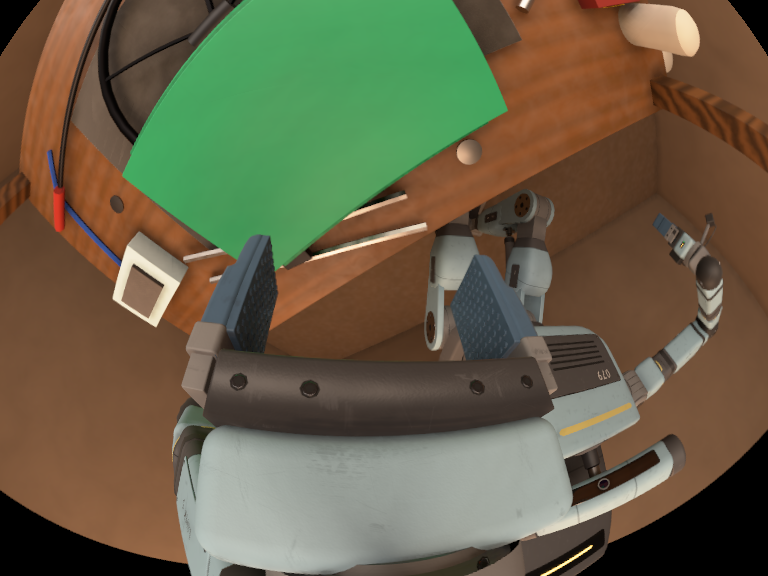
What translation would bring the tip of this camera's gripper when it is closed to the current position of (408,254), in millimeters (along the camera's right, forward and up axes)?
(150, 1449, 191)

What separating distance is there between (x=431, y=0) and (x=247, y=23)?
0.655ft

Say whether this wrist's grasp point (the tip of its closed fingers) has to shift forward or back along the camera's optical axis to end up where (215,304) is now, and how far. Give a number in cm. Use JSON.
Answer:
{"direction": "back", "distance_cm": 5.3}

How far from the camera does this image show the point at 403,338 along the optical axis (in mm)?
2085

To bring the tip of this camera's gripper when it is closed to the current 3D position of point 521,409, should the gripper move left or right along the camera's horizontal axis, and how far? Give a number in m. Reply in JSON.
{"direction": "right", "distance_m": 0.044}

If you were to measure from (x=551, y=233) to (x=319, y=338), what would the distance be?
1.892 m

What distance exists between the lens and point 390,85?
0.251m

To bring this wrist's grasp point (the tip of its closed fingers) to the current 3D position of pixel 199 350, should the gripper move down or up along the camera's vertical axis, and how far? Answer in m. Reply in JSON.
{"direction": "down", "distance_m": 0.025}

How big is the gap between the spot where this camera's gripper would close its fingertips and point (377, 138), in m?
0.246

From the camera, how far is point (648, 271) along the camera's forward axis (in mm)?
1112

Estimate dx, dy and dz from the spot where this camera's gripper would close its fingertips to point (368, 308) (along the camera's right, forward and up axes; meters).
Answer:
(-0.103, 1.765, -0.151)

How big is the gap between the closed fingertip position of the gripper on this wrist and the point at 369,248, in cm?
38.9

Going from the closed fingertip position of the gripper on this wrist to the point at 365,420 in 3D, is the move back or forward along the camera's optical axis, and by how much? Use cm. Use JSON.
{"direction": "back", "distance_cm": 7.5}

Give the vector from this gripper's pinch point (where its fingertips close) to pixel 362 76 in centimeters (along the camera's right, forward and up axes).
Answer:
(-1.8, 10.7, 23.0)

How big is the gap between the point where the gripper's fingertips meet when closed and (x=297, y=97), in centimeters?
25.2

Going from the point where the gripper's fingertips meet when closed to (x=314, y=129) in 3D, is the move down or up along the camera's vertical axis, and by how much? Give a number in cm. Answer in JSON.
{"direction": "up", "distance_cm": 18.1}

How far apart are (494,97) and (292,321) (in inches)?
76.10

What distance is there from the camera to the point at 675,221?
1.060m

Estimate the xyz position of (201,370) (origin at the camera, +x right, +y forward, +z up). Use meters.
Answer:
(-0.051, 0.062, -0.023)

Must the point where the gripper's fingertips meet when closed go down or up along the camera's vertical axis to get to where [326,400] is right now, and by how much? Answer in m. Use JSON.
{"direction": "down", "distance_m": 0.033}
